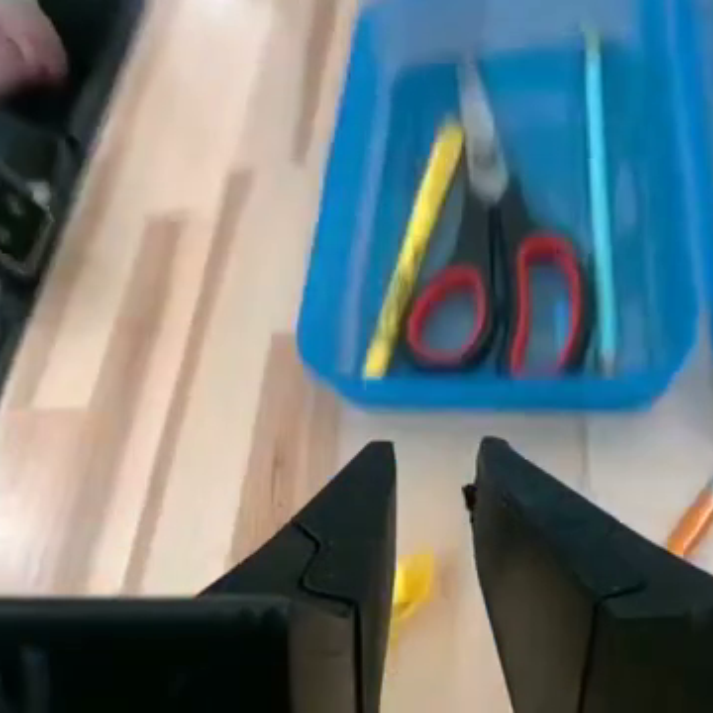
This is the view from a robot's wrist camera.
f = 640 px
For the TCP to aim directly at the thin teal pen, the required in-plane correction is 9 centimeters right and 4 centimeters up.
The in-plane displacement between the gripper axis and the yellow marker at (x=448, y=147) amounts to 2 centimeters right and 4 centimeters up.
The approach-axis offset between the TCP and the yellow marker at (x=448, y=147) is 22 centimeters.
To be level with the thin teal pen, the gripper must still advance 20 centimeters.
